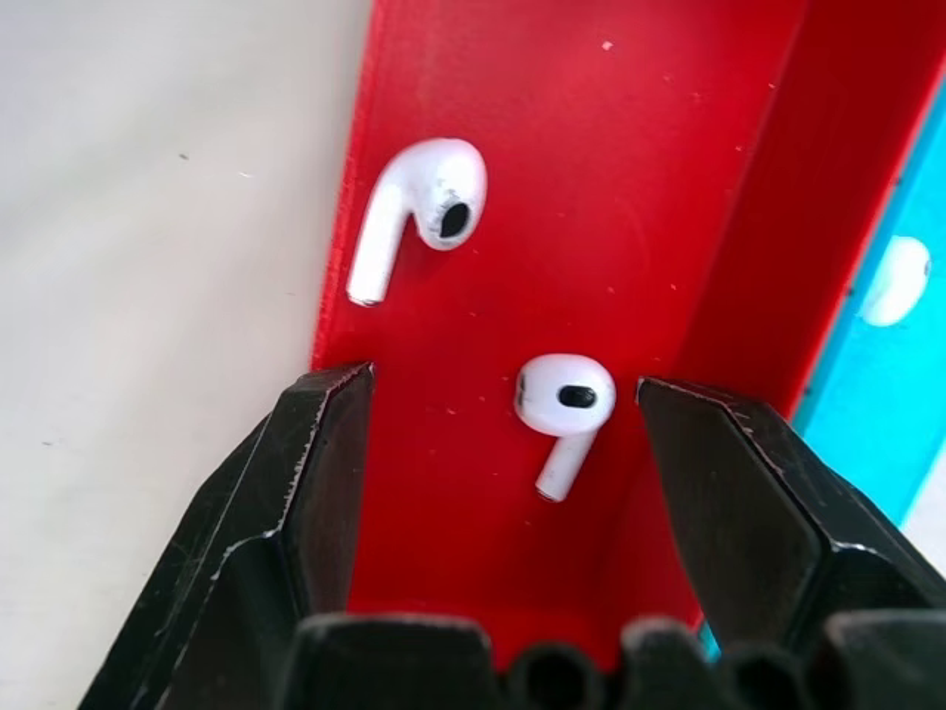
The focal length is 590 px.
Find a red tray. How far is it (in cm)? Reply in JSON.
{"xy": [695, 156], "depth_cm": 10.2}
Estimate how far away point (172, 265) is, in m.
0.094
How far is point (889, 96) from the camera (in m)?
0.082
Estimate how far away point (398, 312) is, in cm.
10.1
